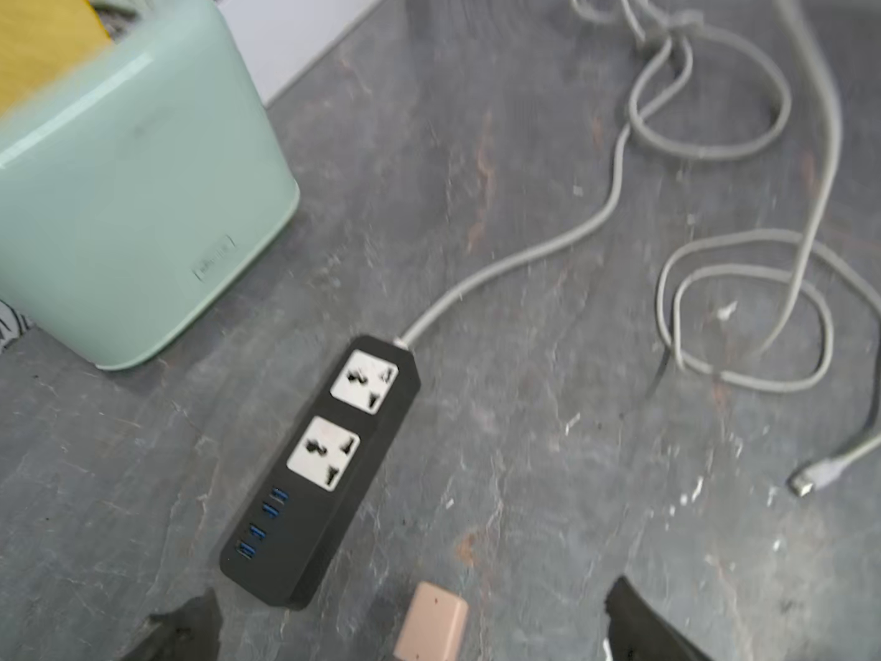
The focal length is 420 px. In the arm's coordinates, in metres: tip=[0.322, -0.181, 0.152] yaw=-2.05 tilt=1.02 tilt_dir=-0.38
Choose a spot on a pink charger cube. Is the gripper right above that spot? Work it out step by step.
Pink charger cube: at (429, 646)
Spot straight below the gripper: (449, 628)
Error right in the image ≈ -0.009 m
Error up in the image ≈ -0.007 m
Image right, in the arm's axes = (cos(yaw), sin(yaw)) = (cos(-2.05), sin(-2.05)) = (-0.461, -0.887)
Image up, in the arm's axes = (-sin(yaw), cos(yaw)) = (0.887, -0.461)
Move = error right · image right + error up · image up = -0.009 · (-0.461, -0.887) + (-0.007) · (0.887, -0.461) = (-0.002, 0.011) m
Goal = tip + move = (0.322, -0.181) + (-0.002, 0.011) = (0.320, -0.170) m
Length of the move = √((-0.002)² + 0.011²) = 0.011 m
Lined up (within 0.02 m)? 0.011 < 0.02, so yes
